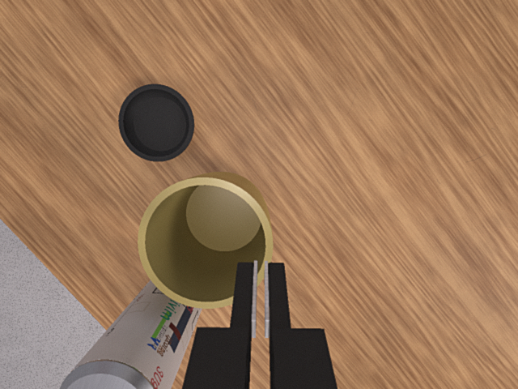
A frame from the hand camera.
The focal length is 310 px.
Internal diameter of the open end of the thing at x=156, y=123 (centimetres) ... 5.5
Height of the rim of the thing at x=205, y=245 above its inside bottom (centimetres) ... 8.7
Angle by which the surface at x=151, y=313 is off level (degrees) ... 90
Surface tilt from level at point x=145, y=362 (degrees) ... 90
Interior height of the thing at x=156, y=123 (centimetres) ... 0.9
